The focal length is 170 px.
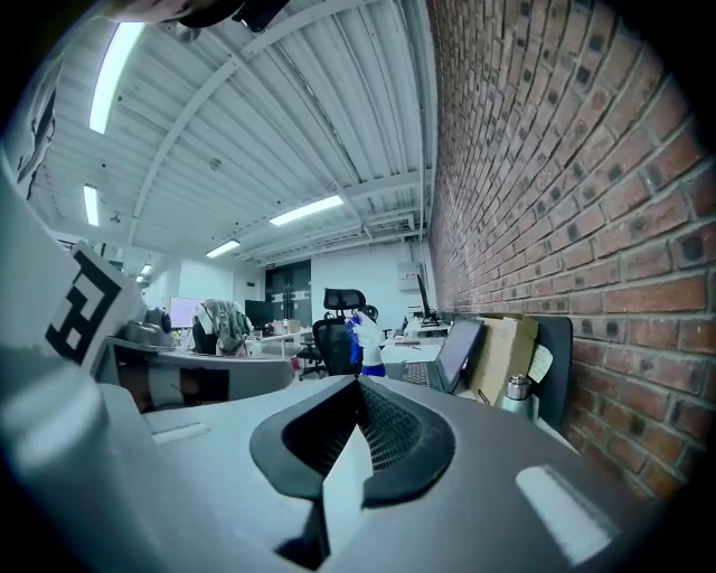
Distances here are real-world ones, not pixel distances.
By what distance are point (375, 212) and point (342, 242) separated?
3.404ft

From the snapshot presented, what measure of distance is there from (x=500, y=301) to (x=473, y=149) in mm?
791

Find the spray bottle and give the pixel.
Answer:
[364,336]

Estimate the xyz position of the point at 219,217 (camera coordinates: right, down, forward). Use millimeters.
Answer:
(-2444, -1166, 2353)

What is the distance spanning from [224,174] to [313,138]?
1.231 m

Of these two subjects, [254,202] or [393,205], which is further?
[393,205]

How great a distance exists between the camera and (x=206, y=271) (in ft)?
9.822

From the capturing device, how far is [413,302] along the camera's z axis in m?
3.168

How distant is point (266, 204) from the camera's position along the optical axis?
2336mm

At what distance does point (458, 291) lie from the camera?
1.449 meters

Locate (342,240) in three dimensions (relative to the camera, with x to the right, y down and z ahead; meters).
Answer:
(-0.364, -0.969, 3.622)

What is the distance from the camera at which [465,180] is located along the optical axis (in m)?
0.871

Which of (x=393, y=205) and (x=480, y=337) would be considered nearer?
(x=480, y=337)

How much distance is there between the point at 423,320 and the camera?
4.946 feet

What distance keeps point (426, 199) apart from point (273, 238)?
3132 mm

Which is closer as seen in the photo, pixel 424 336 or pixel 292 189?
pixel 424 336

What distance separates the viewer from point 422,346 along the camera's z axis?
1165mm

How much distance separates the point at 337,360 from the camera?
0.916 metres
